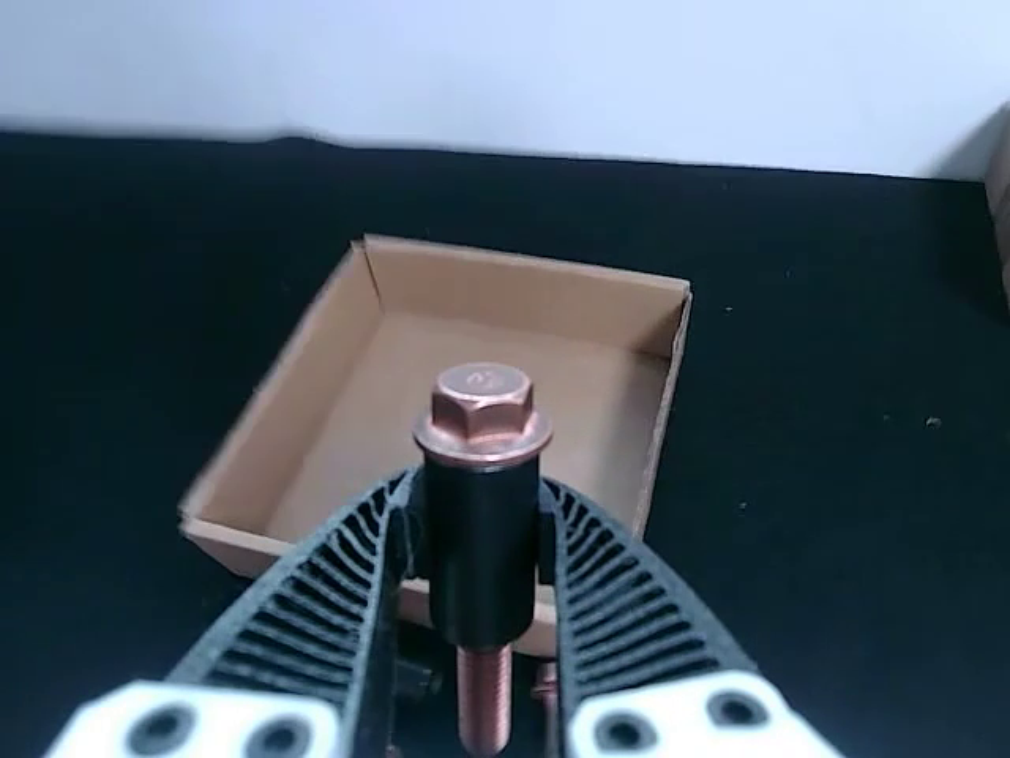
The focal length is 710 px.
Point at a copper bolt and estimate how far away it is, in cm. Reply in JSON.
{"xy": [482, 671], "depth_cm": 13.4}
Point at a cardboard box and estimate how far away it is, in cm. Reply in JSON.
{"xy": [404, 311], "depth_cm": 36.4}
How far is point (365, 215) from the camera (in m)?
0.43
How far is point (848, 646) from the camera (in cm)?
24.2
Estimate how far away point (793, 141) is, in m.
0.39
